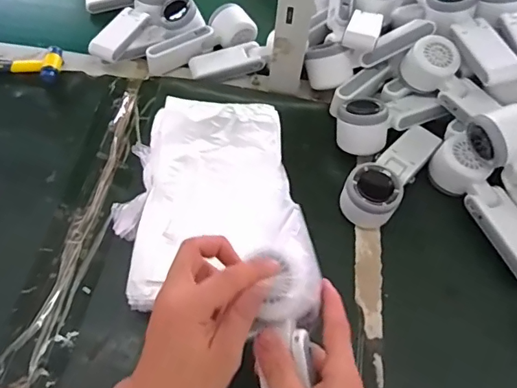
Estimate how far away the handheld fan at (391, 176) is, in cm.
55.4
